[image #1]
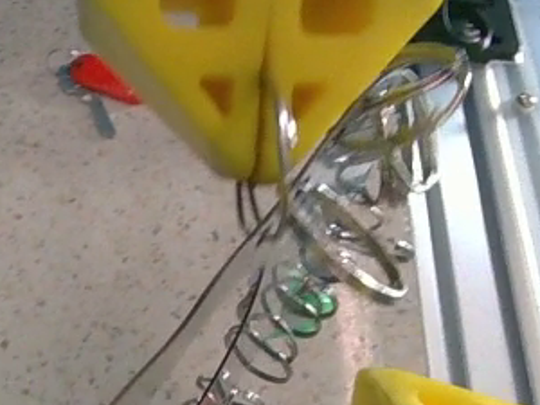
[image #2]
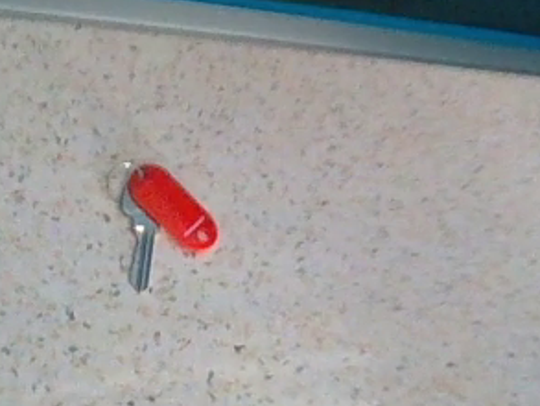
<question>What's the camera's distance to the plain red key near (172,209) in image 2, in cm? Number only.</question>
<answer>32.6</answer>
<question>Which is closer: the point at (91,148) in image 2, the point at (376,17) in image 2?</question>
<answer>point at (91,148) in image 2</answer>
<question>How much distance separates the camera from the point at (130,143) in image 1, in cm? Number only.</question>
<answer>36.0</answer>
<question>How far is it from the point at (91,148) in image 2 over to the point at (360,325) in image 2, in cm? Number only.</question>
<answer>15.1</answer>
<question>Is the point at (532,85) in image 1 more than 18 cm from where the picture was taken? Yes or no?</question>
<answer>Yes.</answer>
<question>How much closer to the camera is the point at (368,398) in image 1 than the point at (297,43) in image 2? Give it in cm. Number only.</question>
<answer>32.0</answer>
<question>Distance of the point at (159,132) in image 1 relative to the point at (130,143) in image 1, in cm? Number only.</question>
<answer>1.7</answer>
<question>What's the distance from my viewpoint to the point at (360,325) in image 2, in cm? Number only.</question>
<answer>34.5</answer>
